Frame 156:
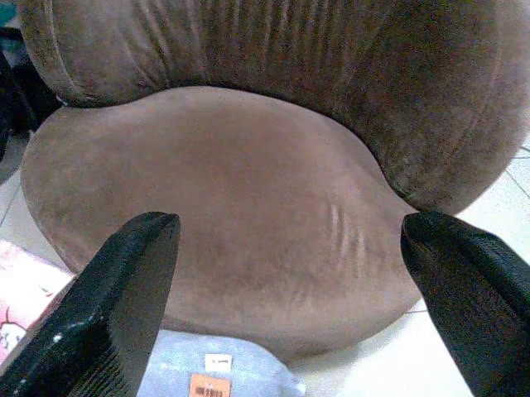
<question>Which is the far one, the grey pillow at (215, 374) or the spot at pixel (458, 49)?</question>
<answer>the spot at pixel (458, 49)</answer>
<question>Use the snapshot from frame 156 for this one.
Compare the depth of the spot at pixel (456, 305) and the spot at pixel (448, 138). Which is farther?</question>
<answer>the spot at pixel (448, 138)</answer>
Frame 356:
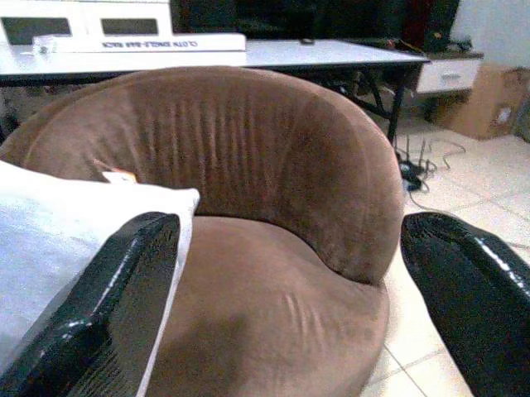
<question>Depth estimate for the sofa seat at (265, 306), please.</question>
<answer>605 mm</answer>
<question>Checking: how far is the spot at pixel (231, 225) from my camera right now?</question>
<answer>849 mm</answer>
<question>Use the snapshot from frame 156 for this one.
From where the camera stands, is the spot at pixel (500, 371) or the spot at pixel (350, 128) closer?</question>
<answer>the spot at pixel (500, 371)</answer>
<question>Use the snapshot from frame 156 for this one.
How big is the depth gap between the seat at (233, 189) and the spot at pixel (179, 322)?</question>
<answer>88 mm</answer>
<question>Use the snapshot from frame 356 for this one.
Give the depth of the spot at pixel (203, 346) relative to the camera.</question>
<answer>537 mm</answer>
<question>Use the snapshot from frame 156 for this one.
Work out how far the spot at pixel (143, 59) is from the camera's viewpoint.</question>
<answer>677 mm</answer>
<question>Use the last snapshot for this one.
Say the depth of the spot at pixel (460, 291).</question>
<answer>78 mm</answer>
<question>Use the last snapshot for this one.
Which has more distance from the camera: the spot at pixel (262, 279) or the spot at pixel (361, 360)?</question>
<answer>the spot at pixel (262, 279)</answer>
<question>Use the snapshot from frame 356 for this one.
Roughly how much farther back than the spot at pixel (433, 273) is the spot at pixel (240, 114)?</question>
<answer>745 mm</answer>
